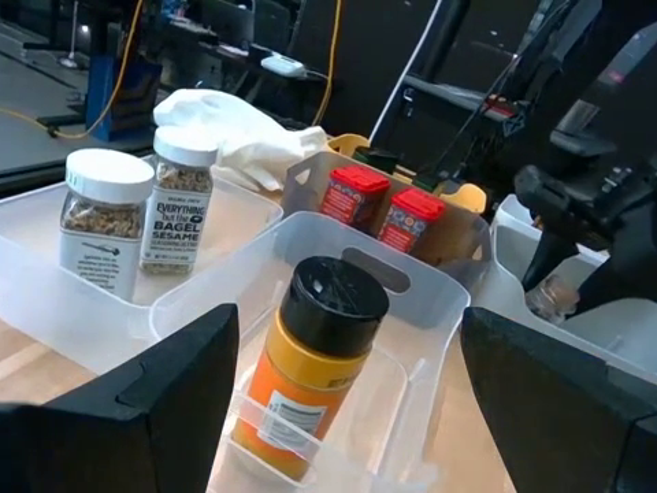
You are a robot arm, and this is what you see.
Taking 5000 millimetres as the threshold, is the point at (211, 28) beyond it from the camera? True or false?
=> false
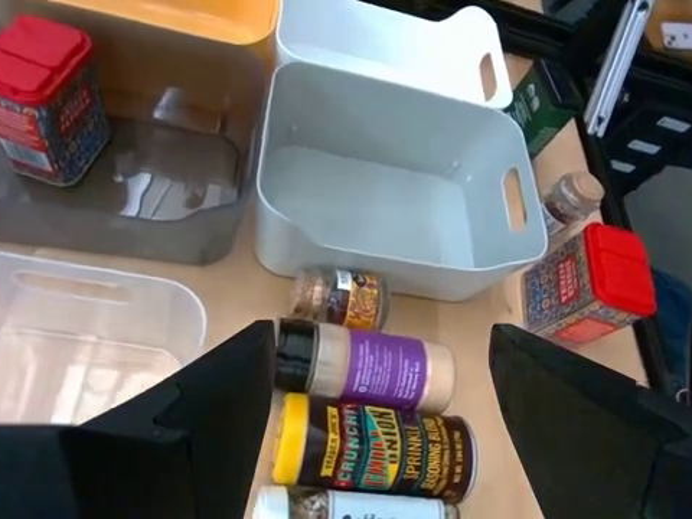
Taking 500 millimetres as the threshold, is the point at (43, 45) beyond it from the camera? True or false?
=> false
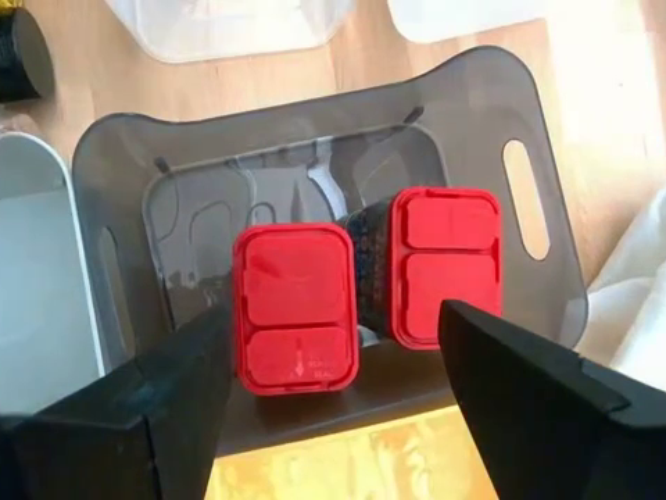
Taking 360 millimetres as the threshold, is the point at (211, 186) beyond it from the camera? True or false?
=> false
